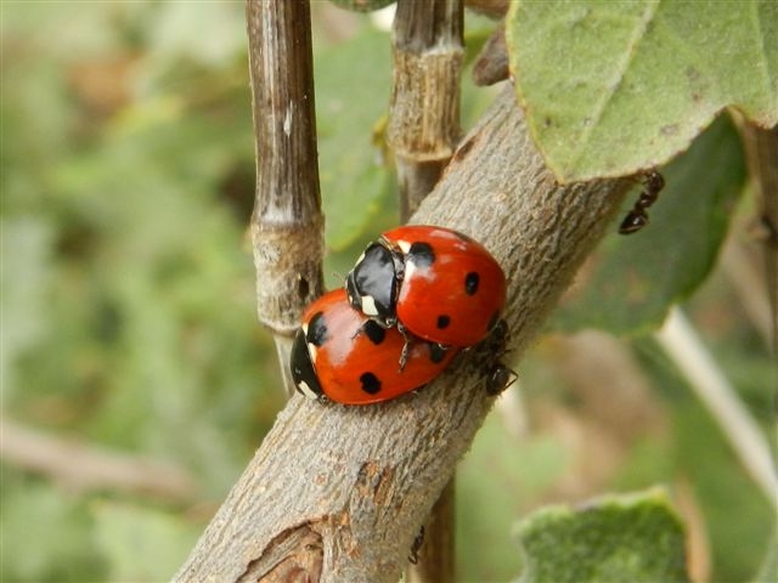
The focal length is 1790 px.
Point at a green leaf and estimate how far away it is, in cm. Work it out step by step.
Pixel: (664, 243)
Opposite edges: (579, 328), (739, 143)
Apparent span = √((739 − 579)² + (328 − 143)²) = 245 px
Actual span ≈ 1.3 cm
Depth = focal length × actual span ÷ apparent span = 1790 × 1.3 ÷ 245 = 9.5 cm
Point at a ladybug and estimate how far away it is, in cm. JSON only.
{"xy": [359, 356], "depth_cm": 7.7}
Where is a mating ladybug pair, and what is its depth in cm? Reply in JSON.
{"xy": [400, 318], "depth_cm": 7.8}
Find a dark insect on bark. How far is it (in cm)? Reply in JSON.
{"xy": [643, 203], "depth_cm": 8.4}
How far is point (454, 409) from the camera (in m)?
0.071
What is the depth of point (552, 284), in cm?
7.1
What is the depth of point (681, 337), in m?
0.120
